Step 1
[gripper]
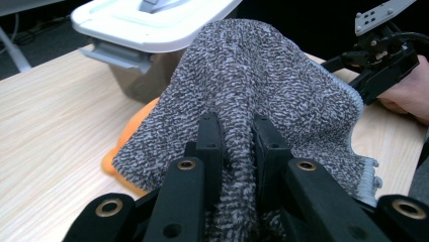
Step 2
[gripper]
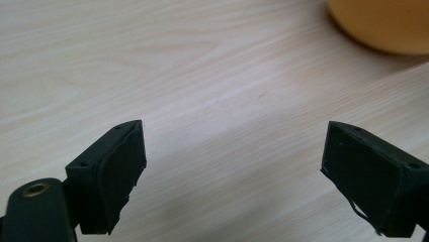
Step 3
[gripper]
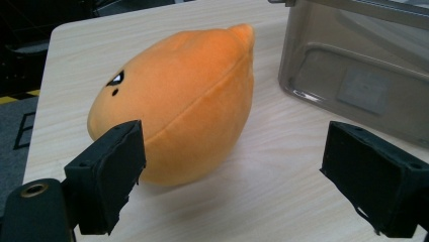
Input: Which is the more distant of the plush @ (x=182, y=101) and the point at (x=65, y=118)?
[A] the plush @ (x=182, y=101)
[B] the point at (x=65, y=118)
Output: [B] the point at (x=65, y=118)
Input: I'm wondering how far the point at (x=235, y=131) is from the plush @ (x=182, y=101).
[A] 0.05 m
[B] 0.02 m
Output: [A] 0.05 m
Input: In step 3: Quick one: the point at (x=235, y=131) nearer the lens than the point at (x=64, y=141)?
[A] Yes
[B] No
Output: [A] Yes
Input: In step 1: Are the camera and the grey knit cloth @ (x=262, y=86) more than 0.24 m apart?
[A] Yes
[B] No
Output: [B] No
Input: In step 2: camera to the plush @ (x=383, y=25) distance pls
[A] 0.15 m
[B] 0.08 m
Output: [A] 0.15 m
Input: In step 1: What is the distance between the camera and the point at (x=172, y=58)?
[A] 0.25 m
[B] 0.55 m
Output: [A] 0.25 m
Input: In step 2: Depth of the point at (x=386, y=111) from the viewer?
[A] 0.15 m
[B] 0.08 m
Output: [A] 0.15 m
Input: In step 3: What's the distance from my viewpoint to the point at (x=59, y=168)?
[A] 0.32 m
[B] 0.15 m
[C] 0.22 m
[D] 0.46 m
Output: [C] 0.22 m
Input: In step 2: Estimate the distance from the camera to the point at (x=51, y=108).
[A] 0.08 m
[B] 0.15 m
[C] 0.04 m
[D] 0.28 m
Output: [B] 0.15 m
